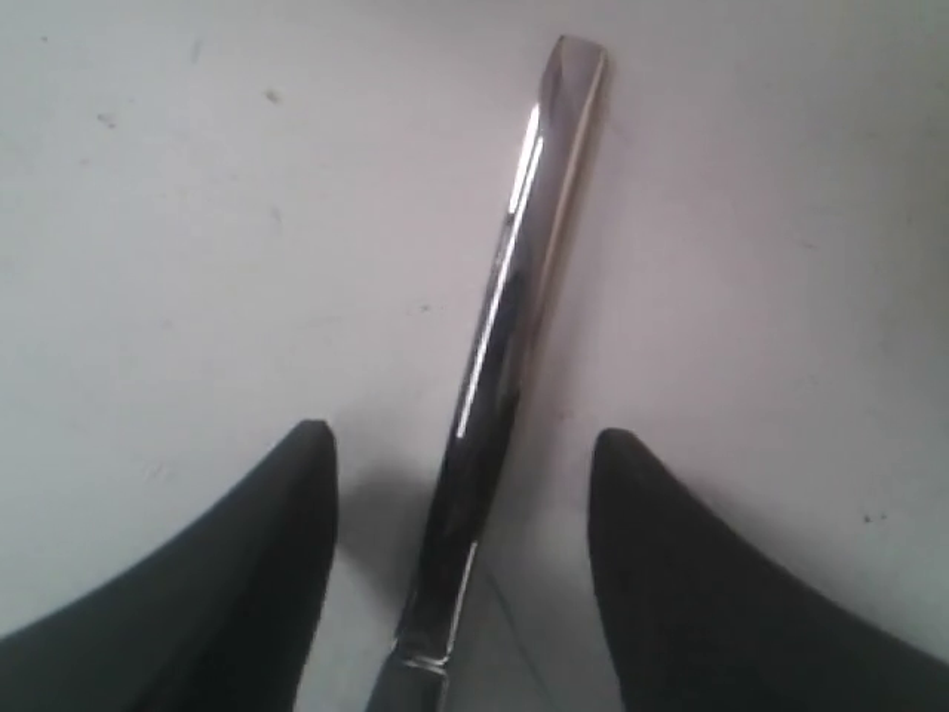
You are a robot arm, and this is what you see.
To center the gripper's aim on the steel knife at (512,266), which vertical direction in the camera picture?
up
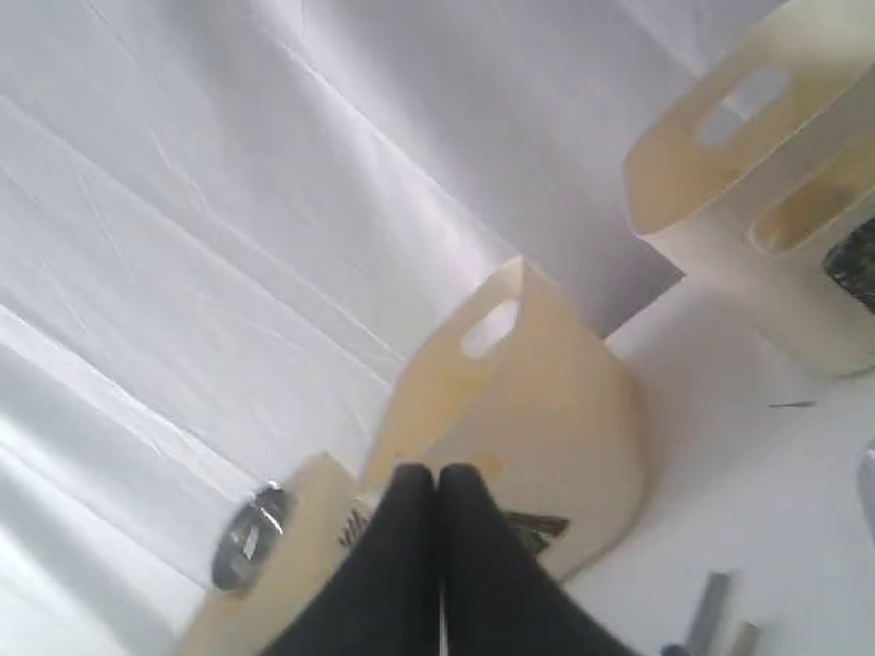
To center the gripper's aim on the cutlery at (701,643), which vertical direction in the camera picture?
down
